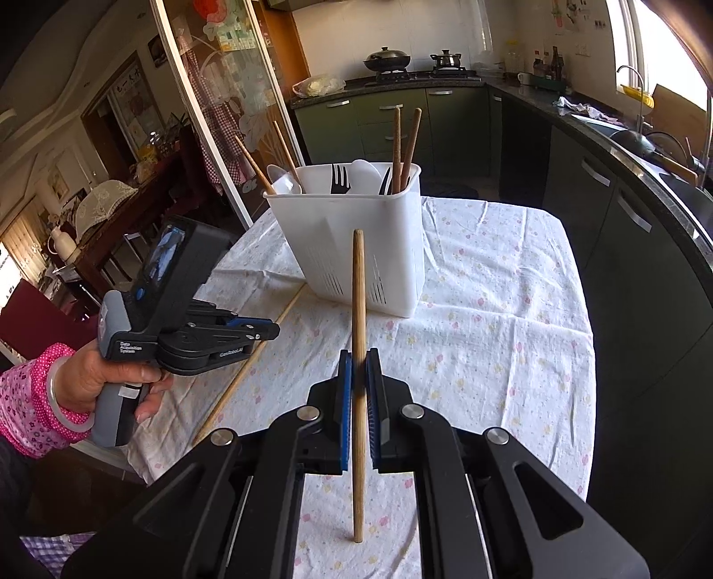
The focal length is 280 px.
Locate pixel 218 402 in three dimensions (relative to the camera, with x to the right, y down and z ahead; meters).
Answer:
(-0.159, 0.127, 0.277)

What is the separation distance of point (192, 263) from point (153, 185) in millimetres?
2049

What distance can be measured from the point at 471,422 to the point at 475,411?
0.011 meters

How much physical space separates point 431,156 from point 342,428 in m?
1.930

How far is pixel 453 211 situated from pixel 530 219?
13.5cm

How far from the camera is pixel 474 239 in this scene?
14.47 inches

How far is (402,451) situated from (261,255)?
44.2cm

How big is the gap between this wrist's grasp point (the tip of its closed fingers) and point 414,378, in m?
0.147

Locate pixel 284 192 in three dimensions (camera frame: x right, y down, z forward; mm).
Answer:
(-72, -106, 266)

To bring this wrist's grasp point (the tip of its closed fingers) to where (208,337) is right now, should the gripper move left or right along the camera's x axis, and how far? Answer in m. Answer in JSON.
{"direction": "left", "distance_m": 0.107}

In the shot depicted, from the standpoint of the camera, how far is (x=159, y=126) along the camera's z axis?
2100mm

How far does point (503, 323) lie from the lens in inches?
10.41

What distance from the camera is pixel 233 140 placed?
108.5cm

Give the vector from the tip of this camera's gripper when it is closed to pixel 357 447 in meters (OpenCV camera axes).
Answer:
(0.000, 0.035, -0.015)

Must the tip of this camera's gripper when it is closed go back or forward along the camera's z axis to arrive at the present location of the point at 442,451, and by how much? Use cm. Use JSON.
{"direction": "back", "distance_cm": 6.8}

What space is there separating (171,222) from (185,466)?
20.1cm

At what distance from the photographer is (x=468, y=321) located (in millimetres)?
278

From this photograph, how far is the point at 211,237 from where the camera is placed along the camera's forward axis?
163 millimetres

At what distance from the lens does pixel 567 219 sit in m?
0.666

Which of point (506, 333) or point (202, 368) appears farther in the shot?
point (506, 333)

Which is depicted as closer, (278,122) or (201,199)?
(278,122)

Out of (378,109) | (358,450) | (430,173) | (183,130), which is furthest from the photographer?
(430,173)

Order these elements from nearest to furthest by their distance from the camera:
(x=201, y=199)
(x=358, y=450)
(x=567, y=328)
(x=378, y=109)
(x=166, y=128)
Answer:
(x=358, y=450), (x=567, y=328), (x=378, y=109), (x=201, y=199), (x=166, y=128)

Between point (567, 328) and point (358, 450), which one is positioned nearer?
point (358, 450)

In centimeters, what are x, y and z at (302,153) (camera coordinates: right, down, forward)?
(-37.3, -102.4, 178.8)

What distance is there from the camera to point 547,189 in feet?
2.550

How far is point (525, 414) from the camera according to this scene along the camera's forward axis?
0.658 feet
